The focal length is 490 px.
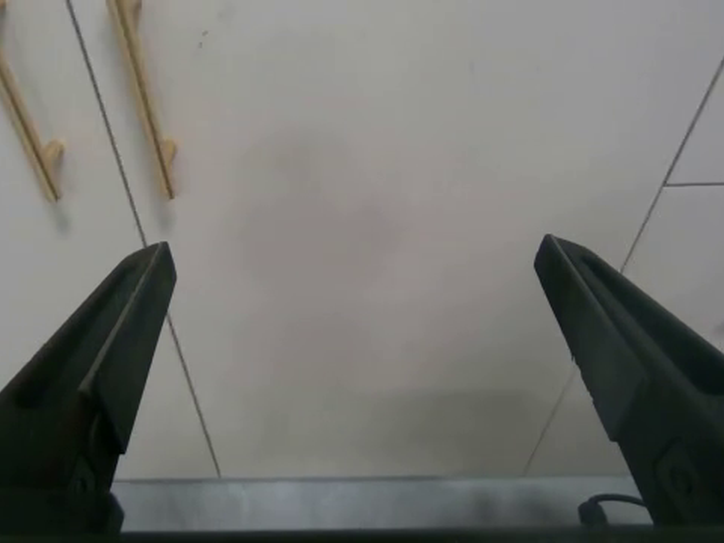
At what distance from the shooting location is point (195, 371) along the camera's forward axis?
0.491m

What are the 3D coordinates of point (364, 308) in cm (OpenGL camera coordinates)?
(0.2, -3.4, -45.0)

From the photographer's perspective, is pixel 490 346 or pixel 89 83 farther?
pixel 490 346

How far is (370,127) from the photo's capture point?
13.15 inches

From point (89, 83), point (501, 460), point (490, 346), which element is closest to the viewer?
point (89, 83)

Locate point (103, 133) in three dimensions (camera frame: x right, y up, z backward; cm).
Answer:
(-17.4, 9.3, -31.7)

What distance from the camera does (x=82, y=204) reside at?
35.2 centimetres

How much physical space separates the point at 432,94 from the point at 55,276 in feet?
1.097

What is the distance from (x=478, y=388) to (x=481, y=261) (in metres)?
0.185

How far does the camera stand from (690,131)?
14.13 inches

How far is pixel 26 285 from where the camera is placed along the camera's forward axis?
15.64 inches

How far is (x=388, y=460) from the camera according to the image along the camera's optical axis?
64.4 cm

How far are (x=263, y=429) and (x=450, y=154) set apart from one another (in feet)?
1.281

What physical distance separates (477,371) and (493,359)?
2.4 centimetres

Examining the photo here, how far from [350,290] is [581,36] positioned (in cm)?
24.7

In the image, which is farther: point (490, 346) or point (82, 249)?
point (490, 346)

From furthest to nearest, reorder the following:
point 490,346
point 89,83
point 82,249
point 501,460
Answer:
point 501,460, point 490,346, point 82,249, point 89,83

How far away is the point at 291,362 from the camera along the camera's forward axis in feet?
1.620

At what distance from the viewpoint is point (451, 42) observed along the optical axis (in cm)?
30.2

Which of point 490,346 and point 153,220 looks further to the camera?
point 490,346

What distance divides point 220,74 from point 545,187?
0.803 feet

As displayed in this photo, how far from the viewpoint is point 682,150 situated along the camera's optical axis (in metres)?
0.368

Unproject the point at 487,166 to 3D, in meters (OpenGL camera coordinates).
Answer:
(0.090, 0.075, -0.362)
